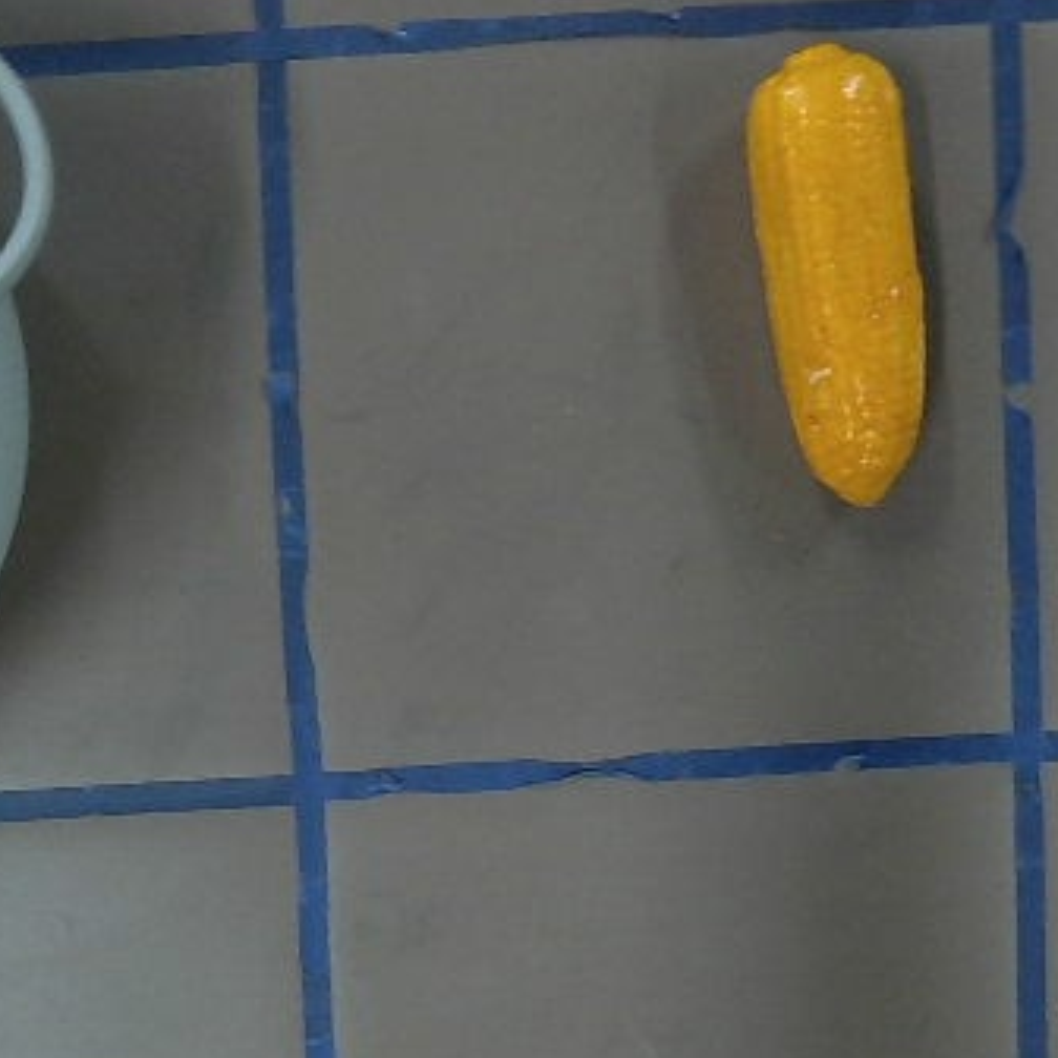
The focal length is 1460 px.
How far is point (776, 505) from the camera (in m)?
0.47
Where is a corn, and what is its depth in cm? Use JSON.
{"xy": [829, 174], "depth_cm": 42.8}
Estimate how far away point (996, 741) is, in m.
0.48
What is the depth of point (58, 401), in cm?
46.7
